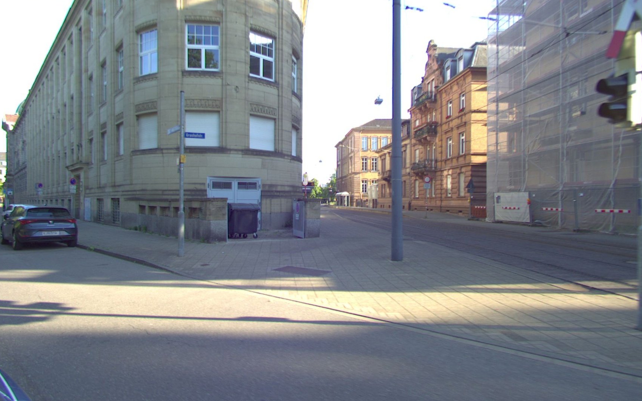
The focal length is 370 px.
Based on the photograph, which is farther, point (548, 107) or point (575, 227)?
point (548, 107)

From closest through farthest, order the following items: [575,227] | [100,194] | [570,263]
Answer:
[570,263], [575,227], [100,194]

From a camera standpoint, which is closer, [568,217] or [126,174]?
[126,174]

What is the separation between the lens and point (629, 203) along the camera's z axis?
1798 cm

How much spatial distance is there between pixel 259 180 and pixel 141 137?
256 inches

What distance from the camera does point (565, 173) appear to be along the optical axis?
19.8 m

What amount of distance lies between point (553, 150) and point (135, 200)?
22.3 m

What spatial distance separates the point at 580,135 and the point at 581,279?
1651 centimetres

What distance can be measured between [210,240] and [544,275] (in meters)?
9.27

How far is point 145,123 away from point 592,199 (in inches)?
920

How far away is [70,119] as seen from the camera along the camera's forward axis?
30655mm

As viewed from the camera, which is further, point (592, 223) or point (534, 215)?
point (534, 215)

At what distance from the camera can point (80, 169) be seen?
25703 millimetres

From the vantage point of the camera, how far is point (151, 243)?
527 inches

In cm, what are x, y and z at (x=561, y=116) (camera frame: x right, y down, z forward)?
(1242, -422, 2002)

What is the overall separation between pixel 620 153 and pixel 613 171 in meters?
0.80

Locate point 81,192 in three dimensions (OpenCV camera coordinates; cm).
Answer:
(-1731, -58, 2611)

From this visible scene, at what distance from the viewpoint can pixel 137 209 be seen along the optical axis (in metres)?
17.5

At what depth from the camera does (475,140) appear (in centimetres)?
3242

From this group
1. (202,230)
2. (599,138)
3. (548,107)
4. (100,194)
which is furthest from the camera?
(100,194)

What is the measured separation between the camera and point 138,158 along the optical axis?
1825 centimetres

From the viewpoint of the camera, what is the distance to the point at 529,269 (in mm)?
8172

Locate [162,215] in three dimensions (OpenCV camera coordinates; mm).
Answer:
(-6756, 626, 15580)
